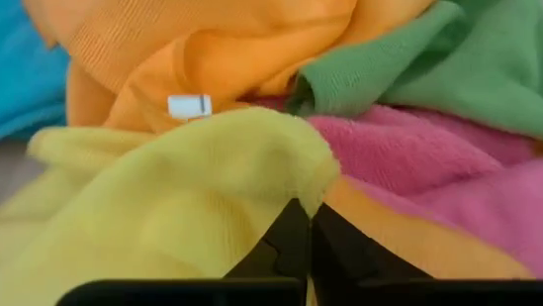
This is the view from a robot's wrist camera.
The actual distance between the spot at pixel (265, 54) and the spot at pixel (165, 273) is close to 135 mm.
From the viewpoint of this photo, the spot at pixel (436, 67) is 186 mm away.
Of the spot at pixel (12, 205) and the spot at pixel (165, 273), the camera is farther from the spot at pixel (12, 205).
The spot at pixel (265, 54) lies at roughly 200 mm from the camera.
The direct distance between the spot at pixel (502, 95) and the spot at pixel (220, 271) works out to 176 mm.
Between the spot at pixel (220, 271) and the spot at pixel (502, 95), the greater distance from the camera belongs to the spot at pixel (502, 95).
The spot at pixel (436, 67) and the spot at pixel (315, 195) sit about 131 mm from each other.
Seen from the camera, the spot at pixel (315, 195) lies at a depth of 109 mm.
